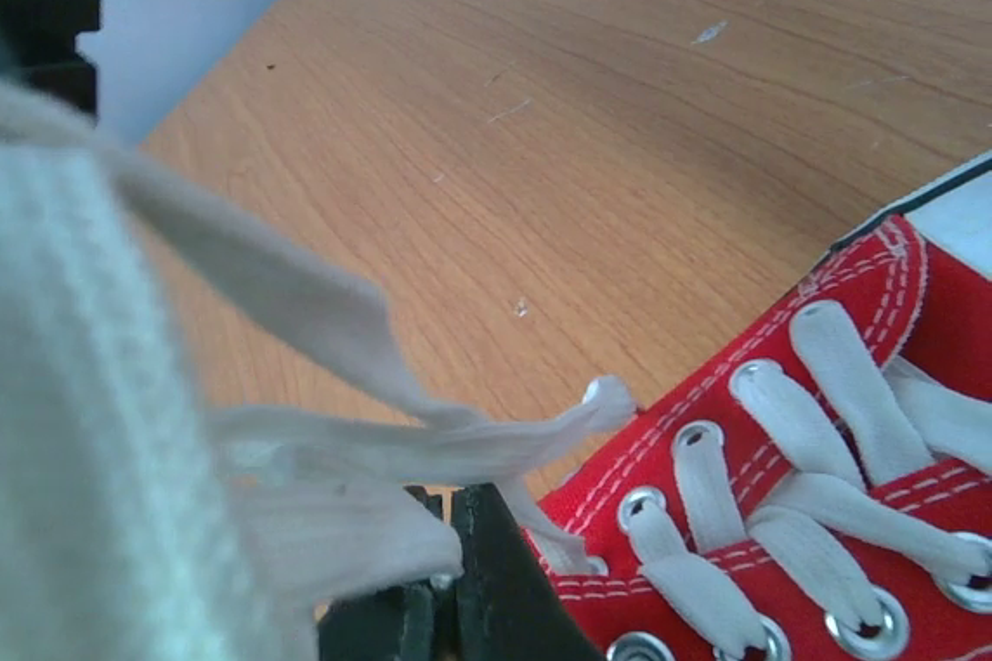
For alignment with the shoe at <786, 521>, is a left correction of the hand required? no
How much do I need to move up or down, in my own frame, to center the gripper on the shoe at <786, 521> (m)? down: 0.002 meters
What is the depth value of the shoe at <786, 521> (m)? 0.097 meters
